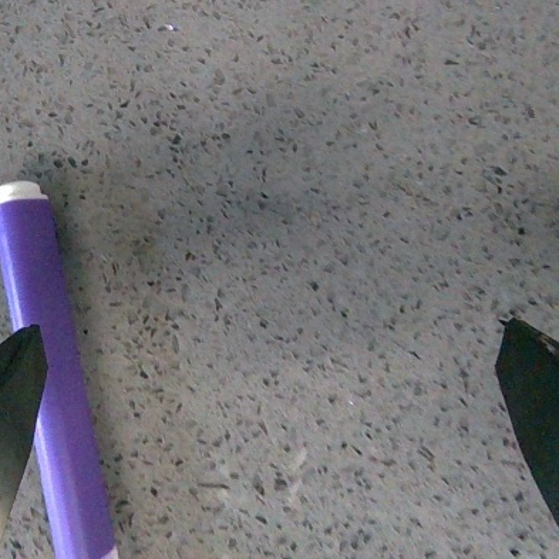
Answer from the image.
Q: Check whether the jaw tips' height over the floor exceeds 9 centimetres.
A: Nope.
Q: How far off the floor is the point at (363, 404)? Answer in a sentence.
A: It's 0.0 centimetres up.
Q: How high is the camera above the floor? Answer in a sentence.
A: It's 15.3 centimetres up.
